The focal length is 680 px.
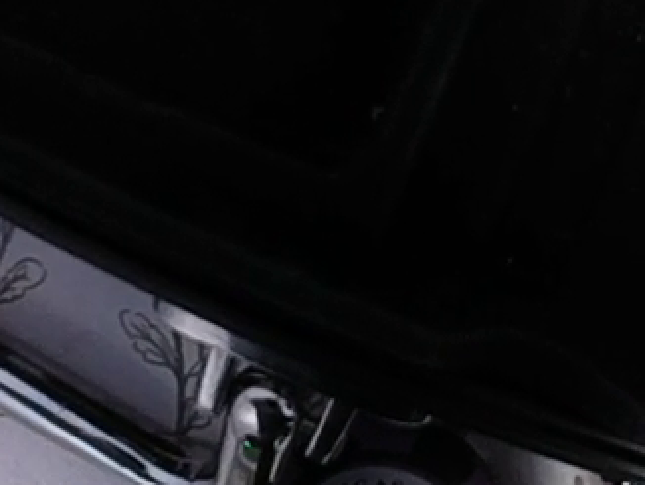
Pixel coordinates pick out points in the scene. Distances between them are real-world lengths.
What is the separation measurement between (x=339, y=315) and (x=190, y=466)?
53 mm

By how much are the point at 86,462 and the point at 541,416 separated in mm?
82

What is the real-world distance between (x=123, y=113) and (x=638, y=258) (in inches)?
2.74

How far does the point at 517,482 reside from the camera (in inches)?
4.05

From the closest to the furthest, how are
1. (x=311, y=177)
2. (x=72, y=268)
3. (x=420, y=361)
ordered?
(x=420, y=361) < (x=311, y=177) < (x=72, y=268)

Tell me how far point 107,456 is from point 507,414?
0.219 feet

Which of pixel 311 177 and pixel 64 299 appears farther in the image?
pixel 64 299

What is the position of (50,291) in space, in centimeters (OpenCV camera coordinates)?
(-4.6, 0.9, 10.8)

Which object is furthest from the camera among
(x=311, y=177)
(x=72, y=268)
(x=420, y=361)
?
(x=72, y=268)

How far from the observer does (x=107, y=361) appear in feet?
0.355

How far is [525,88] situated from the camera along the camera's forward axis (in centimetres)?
8.2

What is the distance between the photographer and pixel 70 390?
0.351 ft

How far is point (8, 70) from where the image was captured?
7.8cm

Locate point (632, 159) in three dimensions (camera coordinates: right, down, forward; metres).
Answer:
(0.041, -0.011, 0.082)

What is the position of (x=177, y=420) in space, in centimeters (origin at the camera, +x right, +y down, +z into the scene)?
(-2.4, 2.9, 10.8)

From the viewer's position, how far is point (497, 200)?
0.085 metres

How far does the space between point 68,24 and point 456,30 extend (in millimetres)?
52

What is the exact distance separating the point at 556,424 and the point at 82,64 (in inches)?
2.83

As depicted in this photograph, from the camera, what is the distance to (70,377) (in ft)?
0.359

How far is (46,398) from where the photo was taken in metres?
0.103

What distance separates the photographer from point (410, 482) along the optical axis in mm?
98

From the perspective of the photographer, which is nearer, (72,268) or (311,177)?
(311,177)
